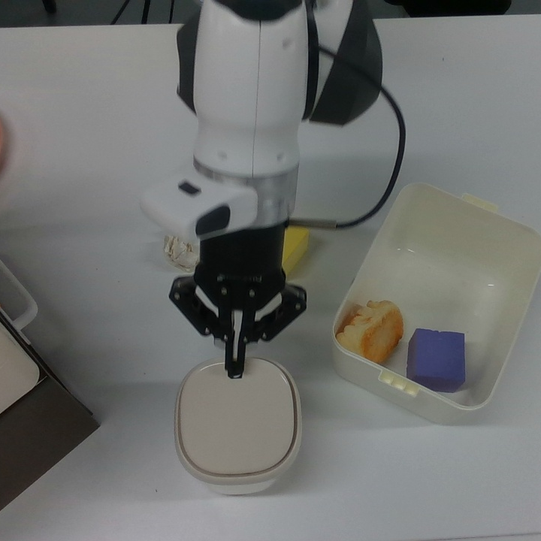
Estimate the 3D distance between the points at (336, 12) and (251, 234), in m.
0.205
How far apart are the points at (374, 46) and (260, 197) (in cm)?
17.1
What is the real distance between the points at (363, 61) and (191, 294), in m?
0.257
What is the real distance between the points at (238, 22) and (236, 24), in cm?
0.2
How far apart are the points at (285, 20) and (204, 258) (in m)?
0.213
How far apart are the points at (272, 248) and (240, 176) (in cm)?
8.1
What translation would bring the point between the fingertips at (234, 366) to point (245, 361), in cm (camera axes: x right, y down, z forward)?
1.1, -0.7, -1.3
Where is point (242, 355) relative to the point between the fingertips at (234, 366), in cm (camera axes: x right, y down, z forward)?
0.9, -1.4, -2.2
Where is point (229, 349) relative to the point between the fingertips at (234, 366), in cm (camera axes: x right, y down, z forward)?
-0.3, -2.0, -2.6
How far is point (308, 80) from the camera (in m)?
0.569
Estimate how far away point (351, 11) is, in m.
0.577
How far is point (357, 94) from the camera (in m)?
0.579
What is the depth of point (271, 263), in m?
0.581
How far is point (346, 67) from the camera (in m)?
0.567
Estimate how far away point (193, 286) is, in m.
0.619
